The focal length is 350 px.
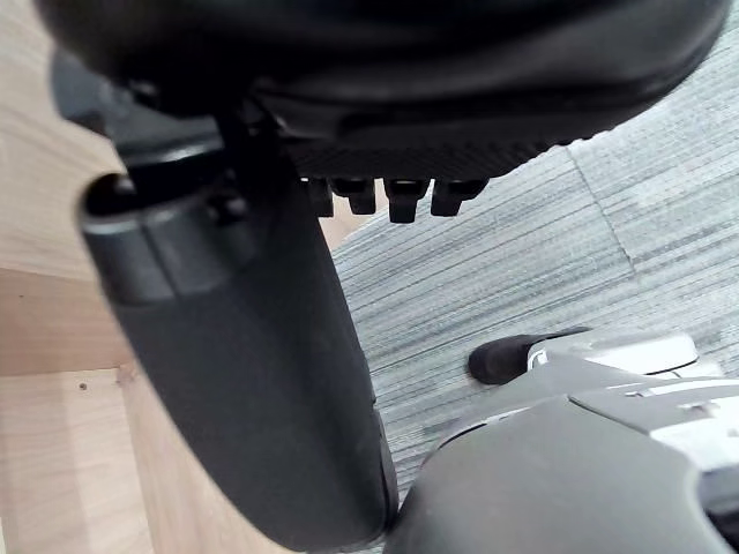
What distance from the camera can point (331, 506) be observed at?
77 millimetres

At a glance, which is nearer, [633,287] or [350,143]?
[350,143]

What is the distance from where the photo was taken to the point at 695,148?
52.7 cm

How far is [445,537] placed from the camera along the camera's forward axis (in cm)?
8.4

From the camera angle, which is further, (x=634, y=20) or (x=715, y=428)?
(x=715, y=428)

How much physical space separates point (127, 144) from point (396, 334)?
24.14 inches

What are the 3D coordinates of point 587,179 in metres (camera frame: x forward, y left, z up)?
(0.572, -0.343, 0.163)

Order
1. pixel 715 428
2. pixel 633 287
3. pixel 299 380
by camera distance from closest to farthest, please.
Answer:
pixel 299 380 → pixel 715 428 → pixel 633 287

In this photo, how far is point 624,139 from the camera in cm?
56.2

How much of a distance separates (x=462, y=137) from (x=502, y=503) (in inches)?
3.24

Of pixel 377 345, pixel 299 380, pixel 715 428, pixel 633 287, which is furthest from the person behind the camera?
pixel 377 345

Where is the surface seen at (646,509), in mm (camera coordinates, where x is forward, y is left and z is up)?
(67, -52, -45)

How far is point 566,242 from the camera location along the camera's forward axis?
0.570 m

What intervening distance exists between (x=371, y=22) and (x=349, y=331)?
5.5 cm

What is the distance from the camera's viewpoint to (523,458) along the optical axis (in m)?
0.098

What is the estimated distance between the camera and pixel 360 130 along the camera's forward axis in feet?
0.191

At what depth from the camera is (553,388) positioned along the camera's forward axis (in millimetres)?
188

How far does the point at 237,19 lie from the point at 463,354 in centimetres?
60.5

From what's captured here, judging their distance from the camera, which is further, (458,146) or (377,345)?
(377,345)

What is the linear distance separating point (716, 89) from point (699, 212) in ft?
0.656

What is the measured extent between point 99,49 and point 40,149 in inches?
12.91

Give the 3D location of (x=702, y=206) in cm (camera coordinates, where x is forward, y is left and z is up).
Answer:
(51.5, -48.3, 10.8)

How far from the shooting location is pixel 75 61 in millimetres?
45
